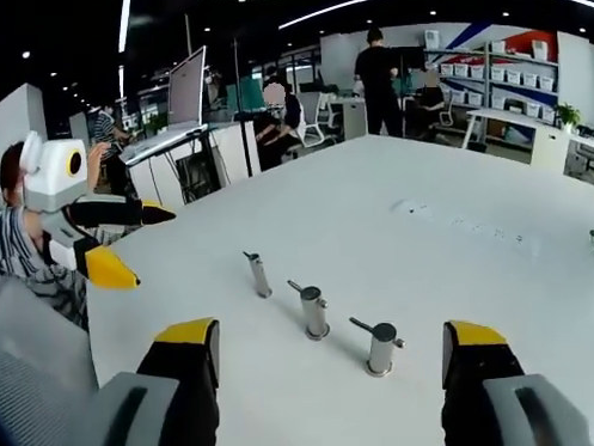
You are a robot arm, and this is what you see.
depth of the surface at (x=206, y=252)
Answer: 42.6 cm
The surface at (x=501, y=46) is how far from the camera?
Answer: 257.9 cm
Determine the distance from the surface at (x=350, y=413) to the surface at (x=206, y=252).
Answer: 34.3 cm
